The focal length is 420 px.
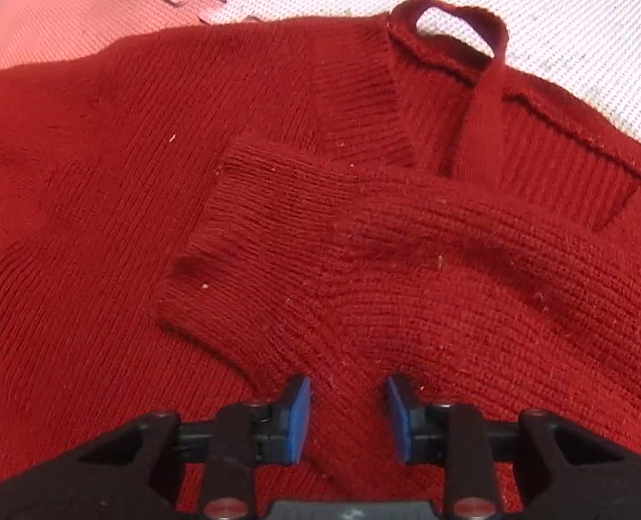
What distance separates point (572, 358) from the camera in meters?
0.15

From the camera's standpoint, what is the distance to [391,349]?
163 mm

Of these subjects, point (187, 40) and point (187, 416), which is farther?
point (187, 40)

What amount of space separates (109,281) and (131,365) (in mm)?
48

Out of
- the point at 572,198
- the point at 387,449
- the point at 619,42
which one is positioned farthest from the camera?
the point at 619,42

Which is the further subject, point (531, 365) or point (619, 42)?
point (619, 42)

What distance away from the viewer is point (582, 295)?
0.15m

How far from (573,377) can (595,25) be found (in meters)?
0.25

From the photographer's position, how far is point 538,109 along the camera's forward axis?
197mm

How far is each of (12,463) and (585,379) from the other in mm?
319

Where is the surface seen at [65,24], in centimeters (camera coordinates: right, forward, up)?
(-25.9, 31.5, 23.8)

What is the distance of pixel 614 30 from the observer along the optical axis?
21.8 cm

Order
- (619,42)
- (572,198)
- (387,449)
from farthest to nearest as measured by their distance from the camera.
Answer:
(619,42) → (572,198) → (387,449)

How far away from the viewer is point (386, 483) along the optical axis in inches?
5.80

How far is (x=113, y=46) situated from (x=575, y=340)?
337mm

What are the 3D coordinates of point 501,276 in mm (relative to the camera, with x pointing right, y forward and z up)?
(74, 162, -6)

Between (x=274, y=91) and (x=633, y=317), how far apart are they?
0.22 m

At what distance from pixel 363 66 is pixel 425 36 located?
46 mm

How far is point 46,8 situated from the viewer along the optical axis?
340mm

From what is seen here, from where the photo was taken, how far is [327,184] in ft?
0.60

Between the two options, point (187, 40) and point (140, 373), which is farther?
point (187, 40)

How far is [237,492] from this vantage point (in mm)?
59

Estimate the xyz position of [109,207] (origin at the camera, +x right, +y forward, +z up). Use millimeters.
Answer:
(-123, 222, 32)
